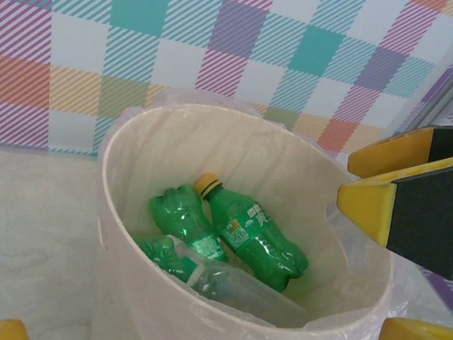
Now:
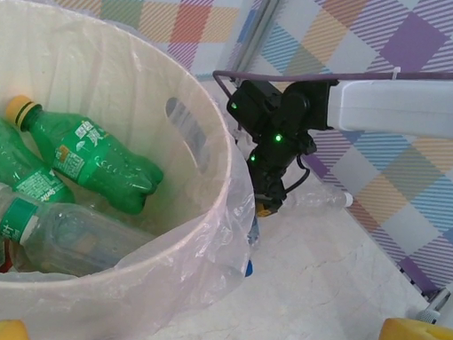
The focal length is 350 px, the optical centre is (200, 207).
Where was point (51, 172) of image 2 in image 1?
[218, 239]
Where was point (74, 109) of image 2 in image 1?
[245, 192]
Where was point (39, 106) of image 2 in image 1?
[221, 184]
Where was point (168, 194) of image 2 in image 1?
[310, 282]
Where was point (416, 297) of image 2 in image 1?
out of view
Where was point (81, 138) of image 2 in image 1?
[250, 218]
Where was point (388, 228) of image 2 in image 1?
out of view
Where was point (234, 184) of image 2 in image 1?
[396, 288]
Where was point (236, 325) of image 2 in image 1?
out of view
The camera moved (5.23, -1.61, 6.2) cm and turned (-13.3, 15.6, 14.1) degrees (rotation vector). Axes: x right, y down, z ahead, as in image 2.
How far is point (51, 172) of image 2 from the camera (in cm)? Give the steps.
Same point in image 1: (218, 239)
Lens distortion: small
Without the rotation = (218, 239) rotated by (13.3, -15.6, -14.1) degrees = (119, 164)
Parallax in x = 119 - 51 = 68 px
Pixels from centre = 119 - 200 = -81 px
Depth = (focal length * move right - pixels from centre * move ahead) / parallax = (350 * 5.23 - (-81) * 6.2) / 68 = (1830.5 - (-502.2)) / 68 = 2332.7 / 68 = 34.3 cm
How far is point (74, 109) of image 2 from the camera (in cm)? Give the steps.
Same point in image 1: (245, 192)
Lens distortion: small
Without the rotation = (245, 192) rotated by (13.3, -15.6, -14.1) degrees = (134, 109)
Parallax in x = 134 - 74 = 60 px
Pixels from centre = 134 - 200 = -66 px
Depth = (focal length * move right - pixels from centre * move ahead) / parallax = (350 * 5.23 - (-66) * 6.2) / 60 = (1830.5 - (-409.2)) / 60 = 2239.7 / 60 = 37.3 cm
